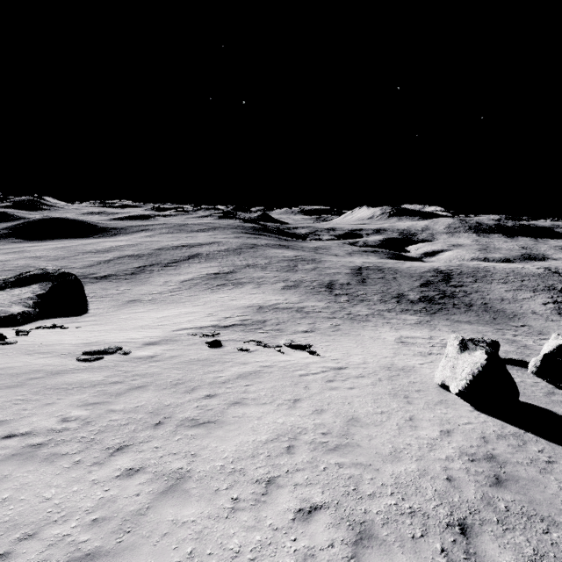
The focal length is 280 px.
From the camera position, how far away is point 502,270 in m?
66.6

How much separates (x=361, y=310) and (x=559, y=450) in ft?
94.3

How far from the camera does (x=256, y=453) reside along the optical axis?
7.57 meters

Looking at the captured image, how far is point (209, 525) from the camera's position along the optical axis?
5461 mm

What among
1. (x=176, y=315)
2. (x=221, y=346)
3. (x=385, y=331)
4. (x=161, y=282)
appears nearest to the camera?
(x=221, y=346)

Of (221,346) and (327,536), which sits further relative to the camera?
(221,346)

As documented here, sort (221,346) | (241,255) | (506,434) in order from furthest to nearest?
(241,255)
(221,346)
(506,434)

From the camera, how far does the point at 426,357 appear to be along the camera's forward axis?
750 inches

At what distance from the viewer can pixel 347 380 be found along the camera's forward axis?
42.8 ft

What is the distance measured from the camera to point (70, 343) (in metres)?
17.3

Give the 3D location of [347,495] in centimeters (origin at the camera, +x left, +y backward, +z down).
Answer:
(-151, -641, 489)

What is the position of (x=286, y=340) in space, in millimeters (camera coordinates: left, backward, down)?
(-428, -21047, 4440)

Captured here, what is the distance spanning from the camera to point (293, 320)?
28.5 meters

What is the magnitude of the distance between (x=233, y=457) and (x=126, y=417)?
158 inches

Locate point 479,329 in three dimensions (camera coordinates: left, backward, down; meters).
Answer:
(-24.68, -34.88, 6.05)

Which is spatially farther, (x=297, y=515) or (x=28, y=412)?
(x=28, y=412)

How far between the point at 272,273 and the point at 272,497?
172 feet

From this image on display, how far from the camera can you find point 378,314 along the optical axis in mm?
35969

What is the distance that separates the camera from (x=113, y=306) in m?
38.8

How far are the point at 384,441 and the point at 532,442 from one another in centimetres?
500

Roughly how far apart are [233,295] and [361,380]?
30806 mm

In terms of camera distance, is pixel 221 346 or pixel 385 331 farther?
pixel 385 331

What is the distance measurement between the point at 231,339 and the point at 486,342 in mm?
19281
